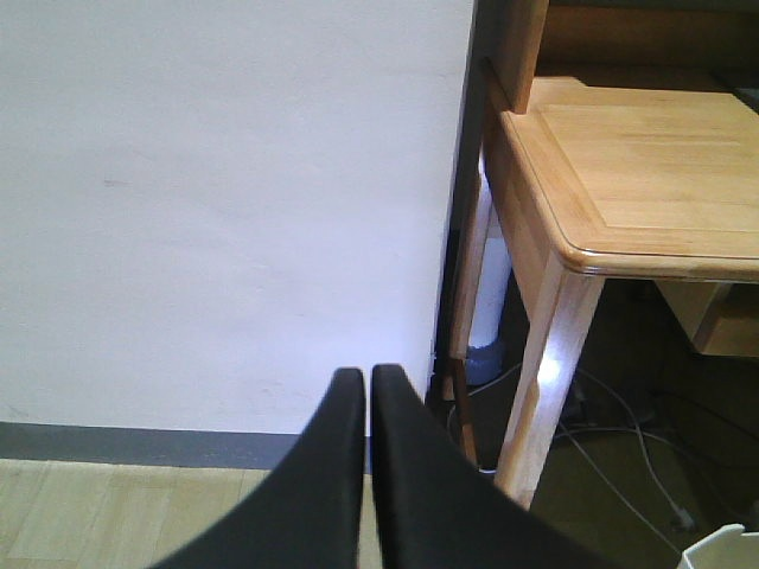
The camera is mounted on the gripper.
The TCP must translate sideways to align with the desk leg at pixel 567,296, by 18.6 cm right.
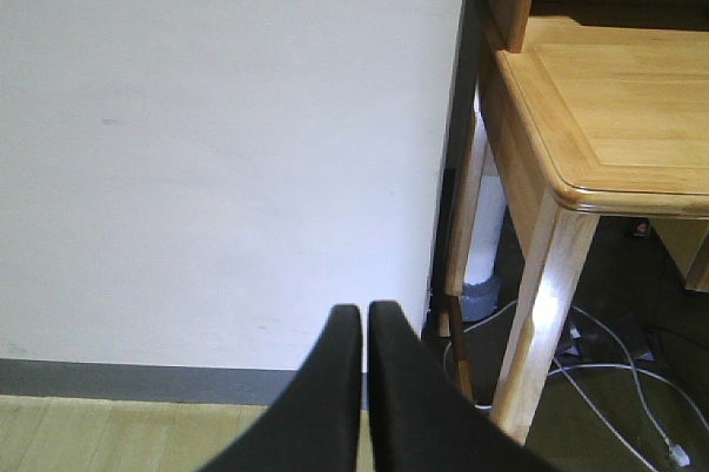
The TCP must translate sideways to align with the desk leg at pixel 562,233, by 18.6 cm right.
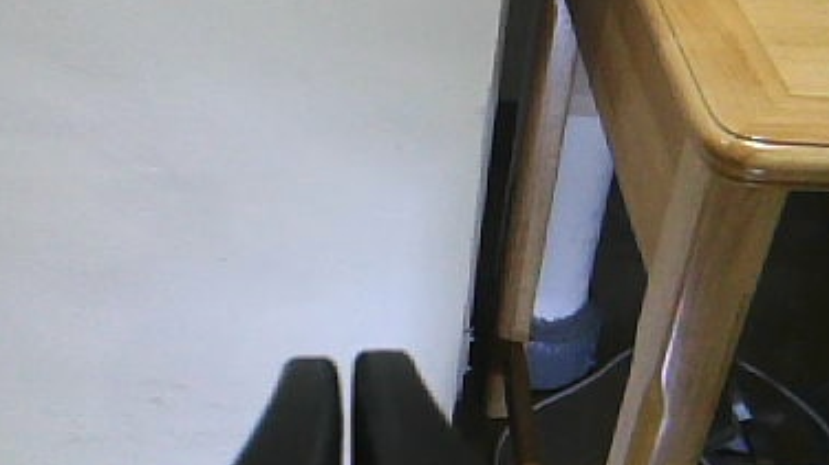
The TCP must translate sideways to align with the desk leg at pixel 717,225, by 18.6 cm right.
